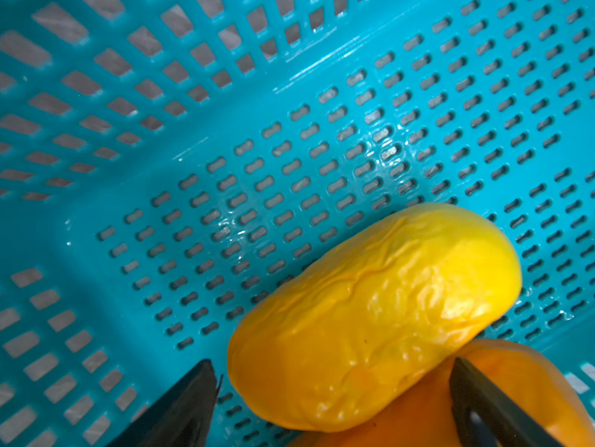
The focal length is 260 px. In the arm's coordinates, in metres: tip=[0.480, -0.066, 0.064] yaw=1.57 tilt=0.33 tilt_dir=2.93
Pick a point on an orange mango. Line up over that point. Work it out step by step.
Orange mango: pixel (424, 431)
Where the gripper would land: (335, 372)
Offset right in the image ≈ 0.029 m
Offset up in the image ≈ -0.012 m
Image right, in the arm's axes = (cos(yaw), sin(yaw)) = (cos(1.57), sin(1.57)) = (0.001, 1.000)
Image up, in the arm's axes = (-sin(yaw), cos(yaw)) = (-1.000, 0.001)
Move = offset right × image right + offset up × image up = 0.029 × (0.001, 1.000) + (-0.012) × (-1.000, 0.001) = (0.012, 0.029) m
Goal = tip + move = (0.480, -0.066) + (0.012, 0.029) = (0.492, -0.037) m
Length of the move = √(0.012² + 0.029²) = 0.031 m
Lined up before the move (within 0.02 m)? 0.031 ≥ 0.02, so no
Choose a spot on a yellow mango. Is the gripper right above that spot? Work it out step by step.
Yellow mango: pixel (372, 316)
Where the gripper would land: (335, 372)
Offset right in the image ≈ 0.012 m
Offset up in the image ≈ 0.023 m
Image right, in the arm's axes = (cos(yaw), sin(yaw)) = (cos(1.57), sin(1.57)) = (0.001, 1.000)
Image up, in the arm's axes = (-sin(yaw), cos(yaw)) = (-1.000, 0.001)
Move = offset right × image right + offset up × image up = 0.012 × (0.001, 1.000) + 0.023 × (-1.000, 0.001) = (-0.023, 0.012) m
Goal = tip + move = (0.480, -0.066) + (-0.023, 0.012) = (0.457, -0.054) m
Length of the move = √((-0.023)² + 0.012²) = 0.026 m
Lined up (within 0.02 m)? 0.026 ≥ 0.02, so no
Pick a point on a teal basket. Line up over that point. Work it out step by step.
Teal basket: pixel (333, 139)
Where the gripper would land: (335, 372)
Offset right in the image ≈ 0.003 m
Offset up in the image ≈ 0.084 m
Image right, in the arm's axes = (cos(yaw), sin(yaw)) = (cos(1.57), sin(1.57)) = (0.001, 1.000)
Image up, in the arm's axes = (-sin(yaw), cos(yaw)) = (-1.000, 0.001)
Move = offset right × image right + offset up × image up = 0.003 × (0.001, 1.000) + 0.084 × (-1.000, 0.001) = (-0.084, 0.003) m
Goal = tip + move = (0.480, -0.066) + (-0.084, 0.003) = (0.396, -0.063) m
Length of the move = √((-0.084)² + 0.003²) = 0.084 m
Lined up before the move (within 0.02 m)? 0.084 ≥ 0.02, so no
